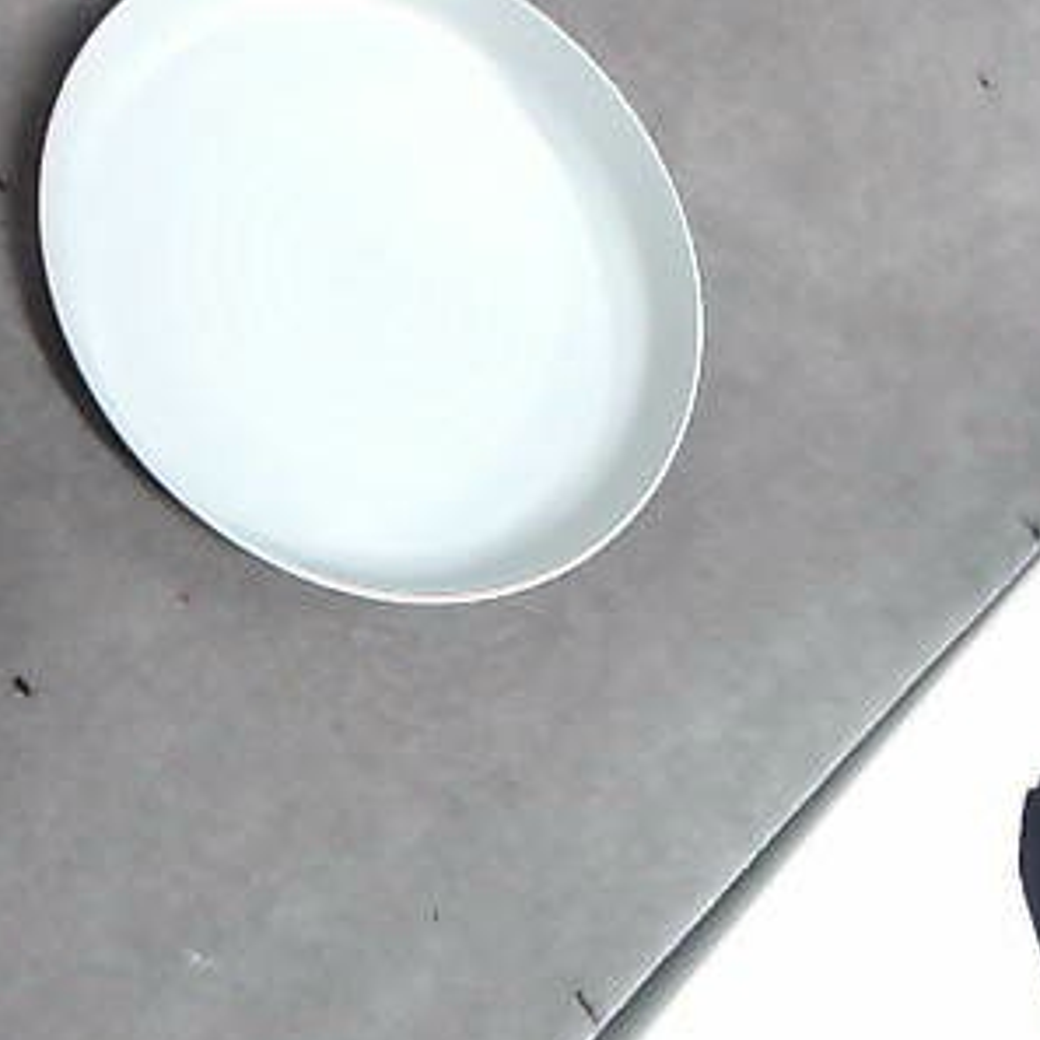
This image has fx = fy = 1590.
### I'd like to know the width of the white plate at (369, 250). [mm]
186 millimeters

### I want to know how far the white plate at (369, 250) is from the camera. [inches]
16.7 inches

